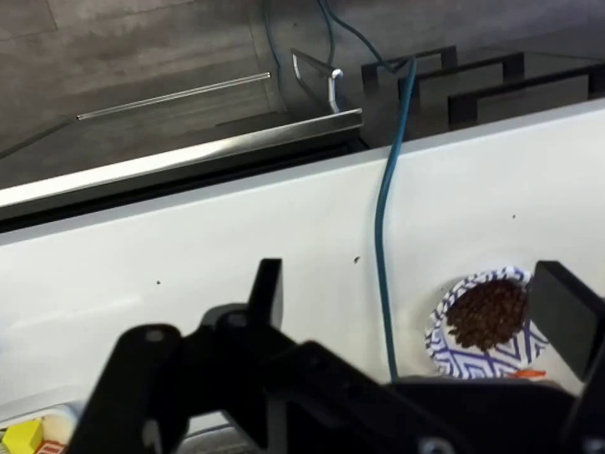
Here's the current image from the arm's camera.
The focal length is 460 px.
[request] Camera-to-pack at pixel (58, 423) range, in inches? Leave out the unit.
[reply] 21.0
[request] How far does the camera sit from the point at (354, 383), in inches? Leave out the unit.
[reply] 3.4
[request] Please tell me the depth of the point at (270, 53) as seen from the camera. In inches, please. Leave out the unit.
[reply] 46.7
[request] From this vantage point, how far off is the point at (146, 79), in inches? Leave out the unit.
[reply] 46.4
